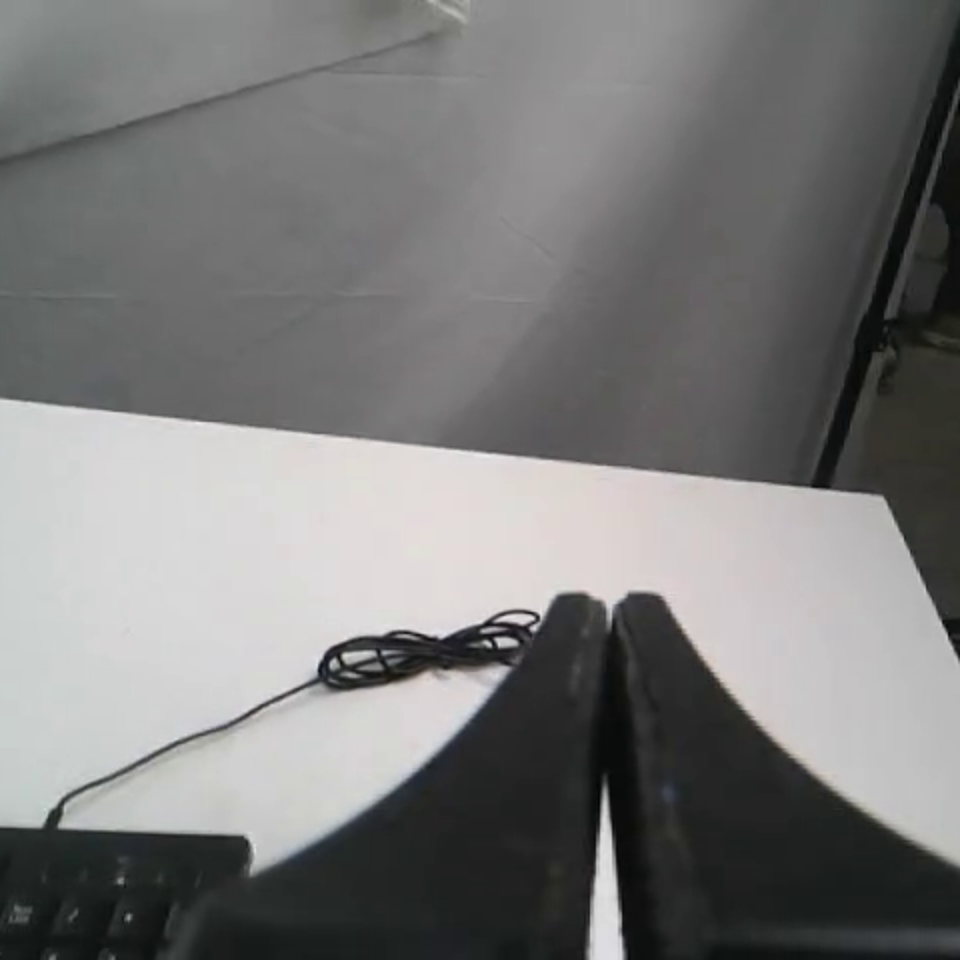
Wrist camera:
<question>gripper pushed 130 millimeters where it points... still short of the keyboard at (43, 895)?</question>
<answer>yes</answer>
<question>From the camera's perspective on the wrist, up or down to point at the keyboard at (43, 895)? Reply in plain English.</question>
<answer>The gripper, to aim squarely at the keyboard at (43, 895), must move in the image down.</answer>
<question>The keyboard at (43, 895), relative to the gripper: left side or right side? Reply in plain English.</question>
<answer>Compared with the jaws, the keyboard at (43, 895) is off to the left.</answer>
